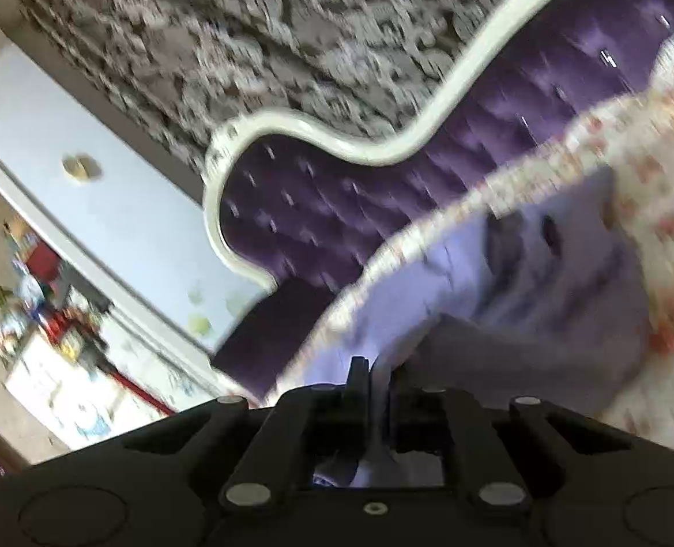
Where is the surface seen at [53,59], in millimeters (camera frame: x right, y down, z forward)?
(-1074, -780, 1204)

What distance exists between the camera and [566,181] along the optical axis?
431 millimetres

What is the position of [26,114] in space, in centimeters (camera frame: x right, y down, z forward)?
(-108.5, -53.4, 112.9)

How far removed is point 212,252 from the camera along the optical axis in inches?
50.48

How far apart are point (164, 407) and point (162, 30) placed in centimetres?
105.3

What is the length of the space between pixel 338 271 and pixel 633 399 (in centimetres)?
91.7

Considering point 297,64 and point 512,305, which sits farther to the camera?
point 297,64

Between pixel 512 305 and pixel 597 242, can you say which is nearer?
pixel 597 242

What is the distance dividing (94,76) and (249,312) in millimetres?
982

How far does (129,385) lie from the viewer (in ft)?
3.858

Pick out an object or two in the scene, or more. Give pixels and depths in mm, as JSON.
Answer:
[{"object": "pale cupboard", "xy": [84, 214], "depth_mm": 1172}, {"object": "cluttered shelf", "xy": [44, 307], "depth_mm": 1091}]

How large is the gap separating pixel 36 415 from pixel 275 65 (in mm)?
1514

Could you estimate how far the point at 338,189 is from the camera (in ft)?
3.222

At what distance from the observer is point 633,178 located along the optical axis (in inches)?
12.40

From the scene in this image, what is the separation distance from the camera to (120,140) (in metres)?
1.238

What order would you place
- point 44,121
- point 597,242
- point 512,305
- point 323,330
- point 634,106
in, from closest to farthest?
1. point 597,242
2. point 512,305
3. point 634,106
4. point 323,330
5. point 44,121

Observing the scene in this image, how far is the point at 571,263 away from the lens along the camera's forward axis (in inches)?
11.60

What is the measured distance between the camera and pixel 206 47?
0.920 metres
